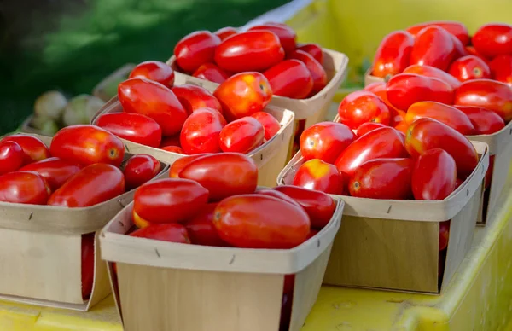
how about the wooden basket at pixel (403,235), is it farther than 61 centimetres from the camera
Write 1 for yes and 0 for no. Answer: 1
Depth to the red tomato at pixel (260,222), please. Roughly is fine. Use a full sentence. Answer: In this image, the depth of the red tomato at pixel (260,222) is roughly 76 centimetres.
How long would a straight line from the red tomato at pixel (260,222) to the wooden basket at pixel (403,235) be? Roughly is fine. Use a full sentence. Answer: The red tomato at pixel (260,222) and the wooden basket at pixel (403,235) sit about 14 centimetres from each other.
